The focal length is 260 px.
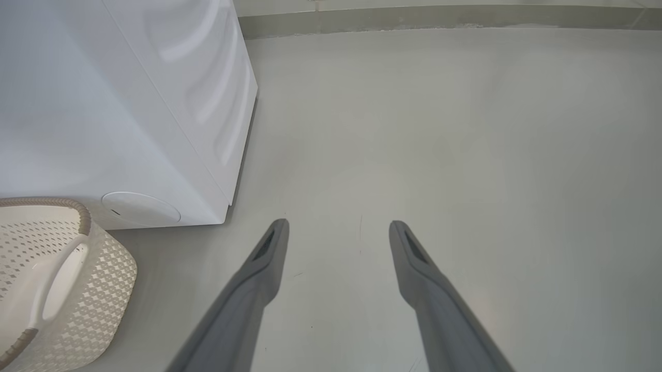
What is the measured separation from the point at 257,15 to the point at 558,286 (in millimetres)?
1010

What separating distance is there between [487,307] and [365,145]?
1.141ft

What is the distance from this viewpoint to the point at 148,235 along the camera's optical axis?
0.437 metres

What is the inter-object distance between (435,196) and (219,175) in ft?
1.209

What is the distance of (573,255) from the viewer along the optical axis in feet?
1.208

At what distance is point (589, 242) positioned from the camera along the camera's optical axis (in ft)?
1.240

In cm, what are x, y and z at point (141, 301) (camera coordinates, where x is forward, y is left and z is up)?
(36.9, 28.2, -17.5)

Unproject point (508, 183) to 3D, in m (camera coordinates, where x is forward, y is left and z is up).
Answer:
(0.456, -0.322, 0.003)

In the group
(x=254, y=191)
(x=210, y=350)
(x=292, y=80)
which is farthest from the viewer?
(x=292, y=80)

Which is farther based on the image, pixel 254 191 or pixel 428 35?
pixel 428 35

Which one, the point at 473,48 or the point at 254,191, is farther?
the point at 473,48

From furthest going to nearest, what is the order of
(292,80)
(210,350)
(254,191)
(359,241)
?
(292,80), (254,191), (359,241), (210,350)

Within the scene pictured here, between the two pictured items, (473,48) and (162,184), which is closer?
(162,184)

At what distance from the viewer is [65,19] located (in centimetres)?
17.2

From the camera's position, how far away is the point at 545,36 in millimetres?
801

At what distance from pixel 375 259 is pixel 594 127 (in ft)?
1.904

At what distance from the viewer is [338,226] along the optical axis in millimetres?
424

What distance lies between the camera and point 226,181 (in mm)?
440

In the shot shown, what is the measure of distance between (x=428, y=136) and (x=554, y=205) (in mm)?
252

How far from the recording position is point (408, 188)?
46.2 centimetres

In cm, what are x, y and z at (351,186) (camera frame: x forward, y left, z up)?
(47.3, -3.9, -0.4)

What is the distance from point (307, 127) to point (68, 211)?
17.05 inches

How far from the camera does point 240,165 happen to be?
0.522m
